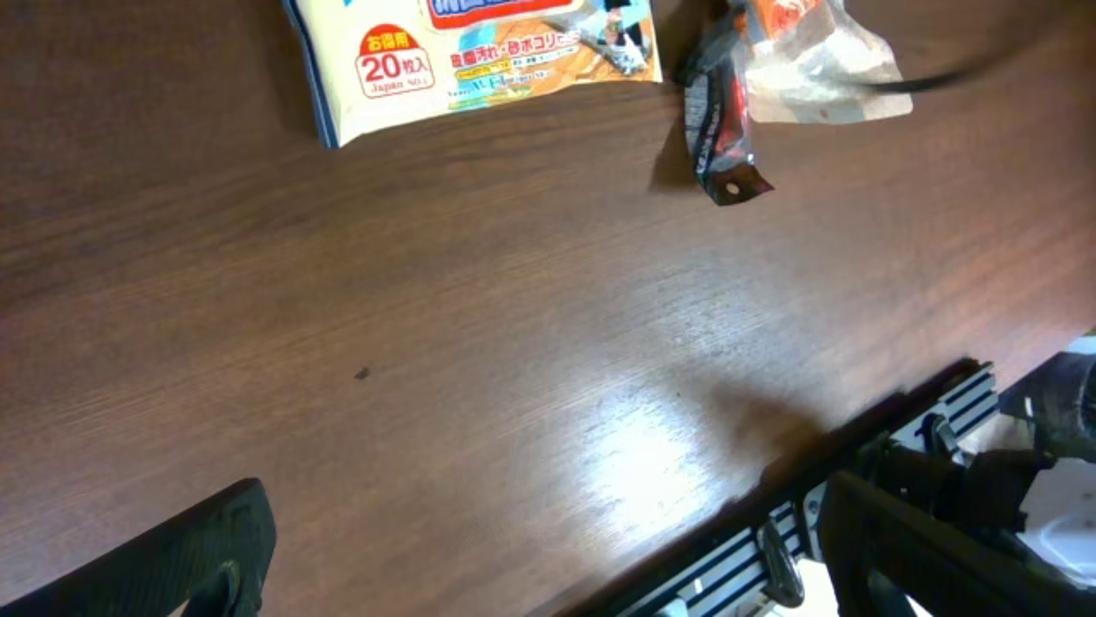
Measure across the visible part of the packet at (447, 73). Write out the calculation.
Real span ≈ 21.2 cm
Edges: (309, 73), (660, 73)
Apparent span = 660 - 309 = 351 px
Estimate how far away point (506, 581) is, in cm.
37.7
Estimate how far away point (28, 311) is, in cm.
25.7
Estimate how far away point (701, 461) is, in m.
0.44
